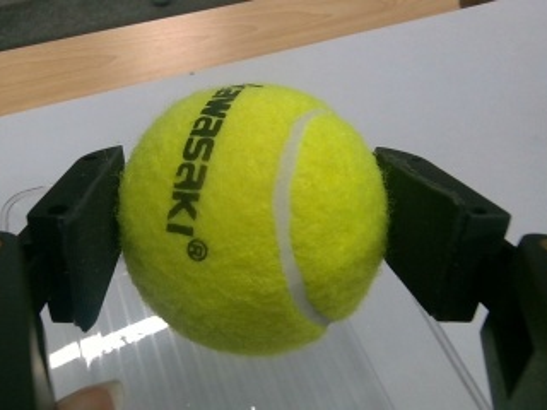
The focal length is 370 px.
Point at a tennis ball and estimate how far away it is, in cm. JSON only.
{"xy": [252, 210], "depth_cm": 7.6}
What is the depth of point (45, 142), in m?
0.275
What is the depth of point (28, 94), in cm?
32.4
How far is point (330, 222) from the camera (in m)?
0.078
